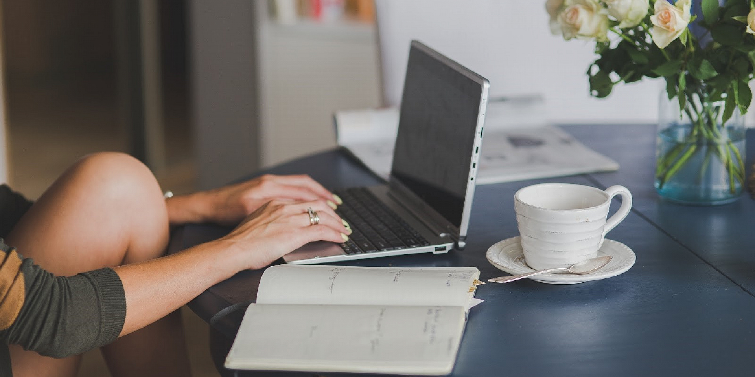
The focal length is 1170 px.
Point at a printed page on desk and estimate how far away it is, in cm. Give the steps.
Position in the image: (500, 142)
Endpoints: (337, 131), (616, 163)
Span in the image = sqrt((616 - 337)**2 + (163 - 131)**2) = 281 px
Physical span ~ 40.2 cm
Distance = focal length * physical span / span in the image = 1170 * 40.2 / 281 = 167.4 cm
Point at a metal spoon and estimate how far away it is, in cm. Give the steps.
Position in the image: (572, 269)
Endpoints: (489, 281), (610, 260)
Span in the image = sqrt((610 - 489)**2 + (281 - 260)**2) = 123 px
Physical span ~ 12.4 cm
Distance = focal length * physical span / span in the image = 1170 * 12.4 / 123 = 118.0 cm
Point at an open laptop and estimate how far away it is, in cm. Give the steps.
Position in the image: (419, 169)
Endpoints: (374, 256), (469, 71)
Span in the image = sqrt((469 - 374)**2 + (256 - 71)**2) = 208 px
Physical span ~ 23.8 cm
Distance = focal length * physical span / span in the image = 1170 * 23.8 / 208 = 133.9 cm
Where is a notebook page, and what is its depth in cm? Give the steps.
Position in the image: (367, 286)
Endpoints: (260, 284), (471, 284)
Span in the image = 471 - 260 = 211 px
Physical span ~ 20.4 cm
Distance = focal length * physical span / span in the image = 1170 * 20.4 / 211 = 113.1 cm
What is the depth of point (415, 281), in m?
1.13
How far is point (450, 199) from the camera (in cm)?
129.8
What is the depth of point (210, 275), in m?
1.19
